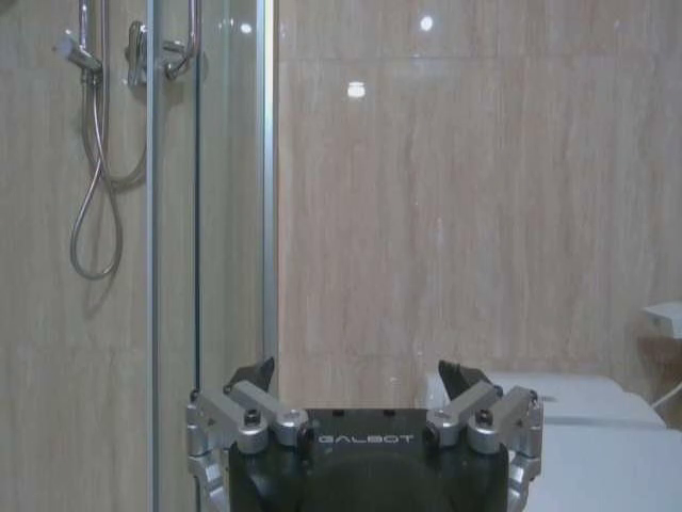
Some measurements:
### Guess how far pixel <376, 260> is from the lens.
0.907 m

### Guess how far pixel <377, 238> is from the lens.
0.909 m

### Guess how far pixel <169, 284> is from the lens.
0.487 m

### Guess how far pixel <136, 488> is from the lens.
0.930 m

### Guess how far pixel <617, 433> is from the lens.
0.488 m

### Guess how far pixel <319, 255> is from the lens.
0.922 m

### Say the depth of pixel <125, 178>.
0.968 m

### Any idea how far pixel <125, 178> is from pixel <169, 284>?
0.635 m

